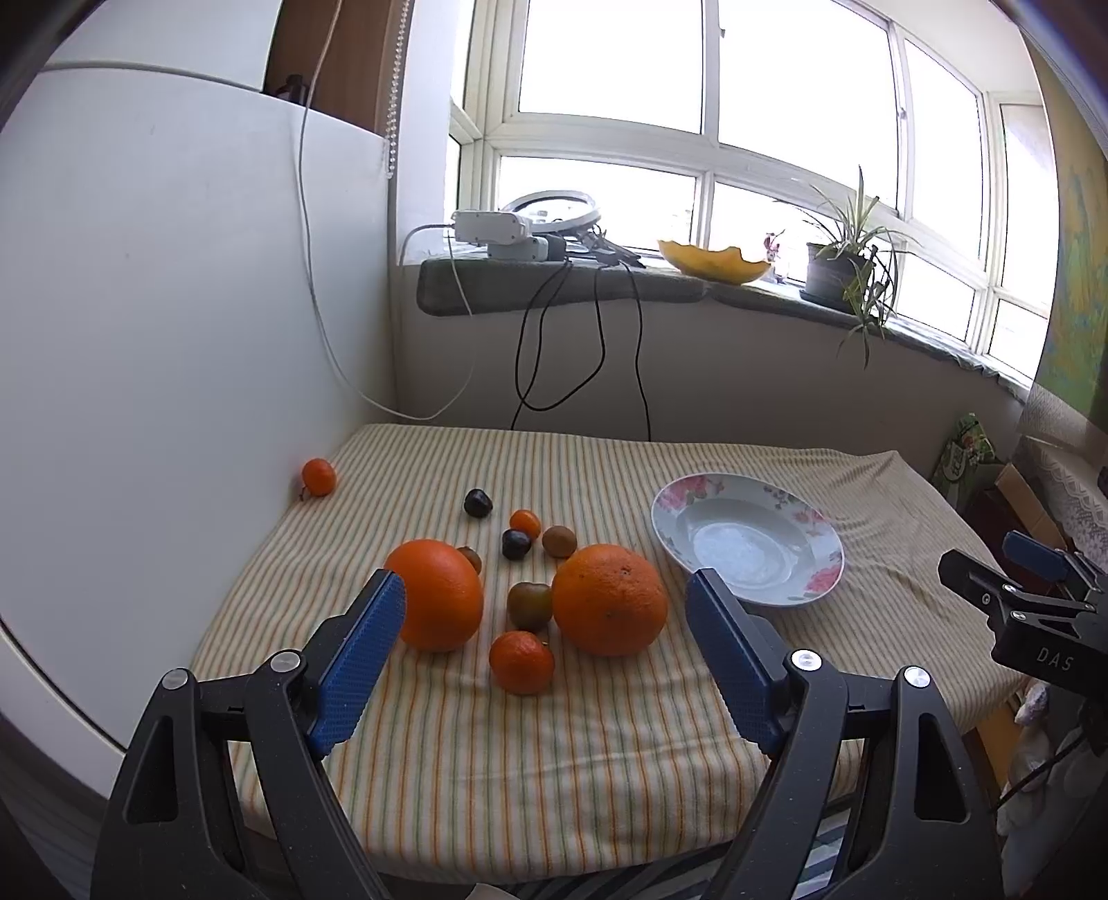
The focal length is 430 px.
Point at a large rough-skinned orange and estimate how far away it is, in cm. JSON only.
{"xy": [609, 595], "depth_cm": 23.4}
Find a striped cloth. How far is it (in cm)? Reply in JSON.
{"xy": [456, 779], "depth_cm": 17.4}
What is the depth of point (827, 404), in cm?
64.2
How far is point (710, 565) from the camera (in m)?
0.325
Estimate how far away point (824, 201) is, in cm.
107.1
